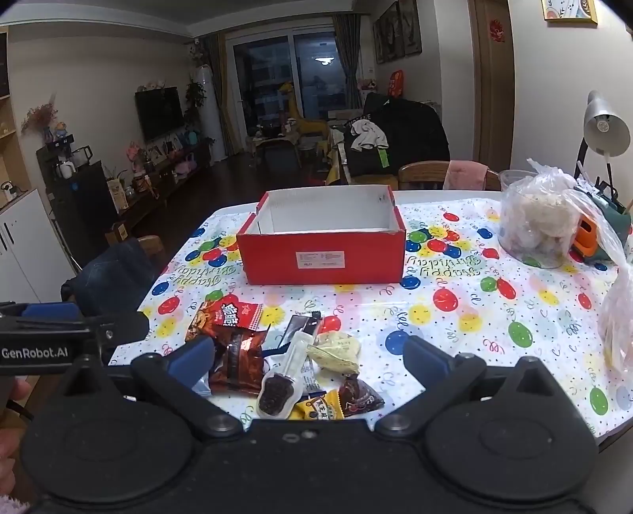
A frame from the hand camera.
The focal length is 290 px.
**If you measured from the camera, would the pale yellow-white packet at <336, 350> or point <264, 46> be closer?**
The pale yellow-white packet at <336, 350>.

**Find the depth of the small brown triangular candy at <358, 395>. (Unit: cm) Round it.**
31 centimeters.

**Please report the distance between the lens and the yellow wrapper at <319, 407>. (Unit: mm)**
311 millimeters.

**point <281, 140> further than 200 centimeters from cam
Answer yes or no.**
Yes.

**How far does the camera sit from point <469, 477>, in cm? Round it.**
4 centimeters.

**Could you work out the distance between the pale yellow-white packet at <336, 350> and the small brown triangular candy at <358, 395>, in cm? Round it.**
6 centimeters.

